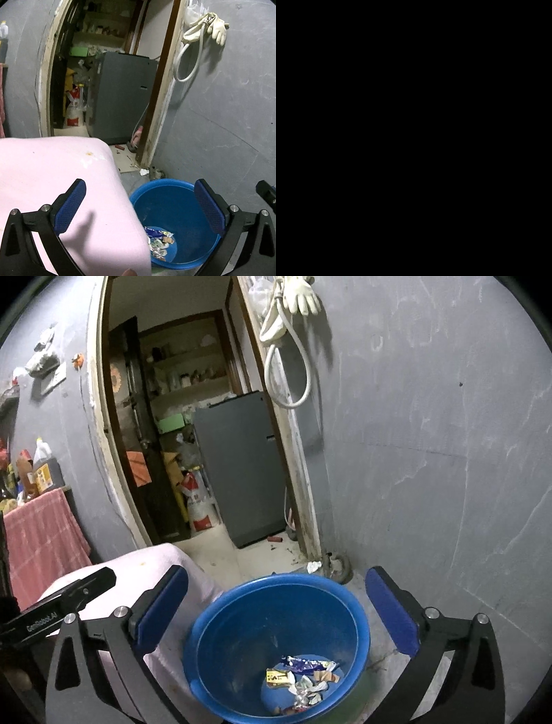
how far away is the round blue plastic tub at (220, 624) from the camera in this shot
Answer in cm.

32.3

Say the depth of the crumpled white paper scrap at (313, 566). Answer in cm.

95.5

Tell me which of the grey concrete floor at (386, 651) and pixel (328, 535) is more distant from the lens.

pixel (328, 535)

Pixel (236, 417) nearer to the lens than pixel (152, 498)? True or false?

True

Is pixel (214, 358) more in the foreground than pixel (365, 391)? True or false?

False

